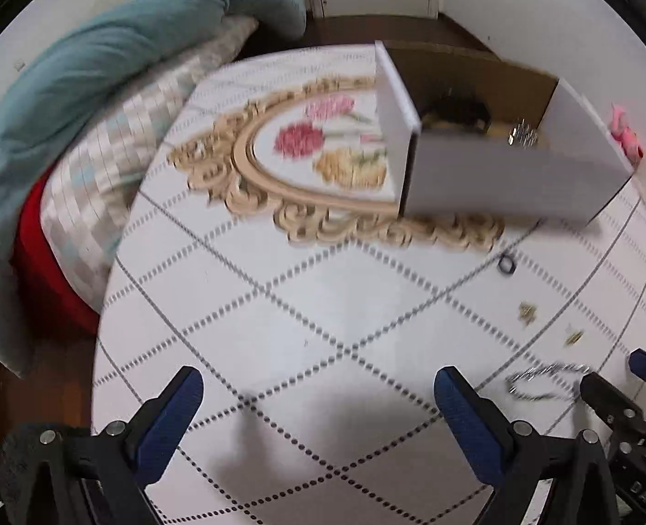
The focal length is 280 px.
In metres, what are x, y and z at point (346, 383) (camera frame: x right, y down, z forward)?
(0.013, 0.063, 0.138)

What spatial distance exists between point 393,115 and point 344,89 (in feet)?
0.444

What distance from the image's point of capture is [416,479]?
0.110 metres

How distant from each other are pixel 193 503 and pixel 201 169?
255 millimetres

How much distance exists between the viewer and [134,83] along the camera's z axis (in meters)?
0.300

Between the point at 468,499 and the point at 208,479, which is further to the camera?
the point at 208,479

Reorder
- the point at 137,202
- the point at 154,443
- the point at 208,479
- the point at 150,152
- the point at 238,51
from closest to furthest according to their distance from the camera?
the point at 154,443 < the point at 208,479 < the point at 137,202 < the point at 150,152 < the point at 238,51

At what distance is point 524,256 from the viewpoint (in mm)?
154

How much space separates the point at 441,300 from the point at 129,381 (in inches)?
8.30

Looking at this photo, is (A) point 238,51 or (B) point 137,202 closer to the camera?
(B) point 137,202

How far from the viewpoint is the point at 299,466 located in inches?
4.74

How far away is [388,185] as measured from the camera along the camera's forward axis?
0.188 metres

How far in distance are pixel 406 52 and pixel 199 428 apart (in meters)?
0.295

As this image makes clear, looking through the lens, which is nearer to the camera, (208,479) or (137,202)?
(208,479)

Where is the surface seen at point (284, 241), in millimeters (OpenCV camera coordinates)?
(-24, -13, 178)

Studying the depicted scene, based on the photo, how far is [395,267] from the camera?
0.533 ft

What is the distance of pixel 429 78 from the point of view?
184mm

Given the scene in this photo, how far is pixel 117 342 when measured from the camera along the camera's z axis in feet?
0.531

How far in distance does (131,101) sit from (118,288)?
28.1 centimetres

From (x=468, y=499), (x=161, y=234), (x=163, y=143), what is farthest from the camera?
(x=163, y=143)

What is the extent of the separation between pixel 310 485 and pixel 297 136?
9.81 inches

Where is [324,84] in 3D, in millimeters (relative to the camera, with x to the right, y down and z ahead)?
(3, -190, 257)

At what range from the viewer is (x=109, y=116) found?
10.06 inches
